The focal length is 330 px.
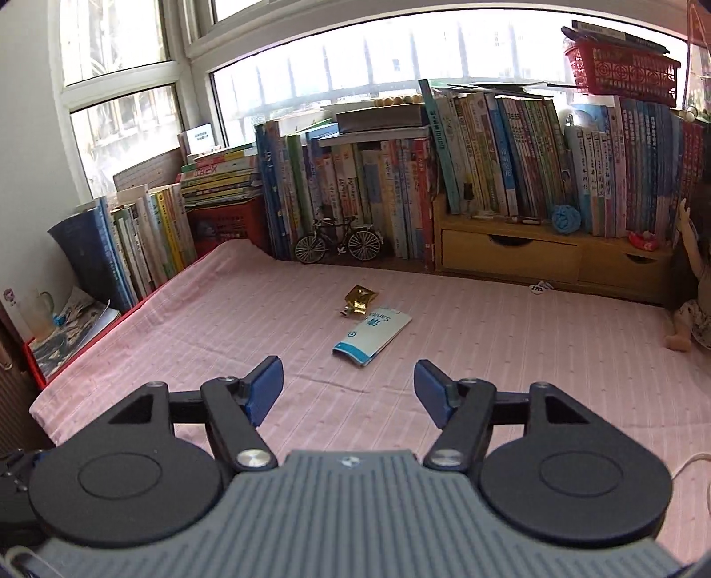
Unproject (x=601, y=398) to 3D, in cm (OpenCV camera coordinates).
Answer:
(28.5, 13.0, 28.4)

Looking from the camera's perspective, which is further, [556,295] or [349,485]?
[556,295]

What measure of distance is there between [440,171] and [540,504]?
557 millimetres

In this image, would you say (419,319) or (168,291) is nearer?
(419,319)

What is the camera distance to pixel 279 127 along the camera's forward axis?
56.7 cm

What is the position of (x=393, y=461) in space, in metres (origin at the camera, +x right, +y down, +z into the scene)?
(0.008, 0.033, 0.056)

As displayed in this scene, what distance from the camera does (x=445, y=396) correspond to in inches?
3.51

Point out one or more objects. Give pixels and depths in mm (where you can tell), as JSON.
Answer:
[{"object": "small model bicycle", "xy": [339, 242], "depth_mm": 663}, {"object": "doll", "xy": [693, 311]}, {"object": "pink striped cloth", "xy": [511, 347], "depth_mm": 387}, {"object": "red basket", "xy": [622, 66]}, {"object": "crumpled gold wrapper", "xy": [360, 298], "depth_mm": 507}]

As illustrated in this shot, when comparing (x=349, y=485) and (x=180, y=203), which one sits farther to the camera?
(x=180, y=203)

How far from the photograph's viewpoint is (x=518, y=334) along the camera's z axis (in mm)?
404

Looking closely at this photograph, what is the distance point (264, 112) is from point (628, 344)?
3.435 feet

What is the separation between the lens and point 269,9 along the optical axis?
606 mm

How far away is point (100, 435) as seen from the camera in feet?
0.169

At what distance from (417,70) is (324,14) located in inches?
10.39

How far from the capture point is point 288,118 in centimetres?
59.2

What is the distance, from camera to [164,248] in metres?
0.682

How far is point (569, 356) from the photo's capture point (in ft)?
1.145

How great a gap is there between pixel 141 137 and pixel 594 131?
3.468 ft
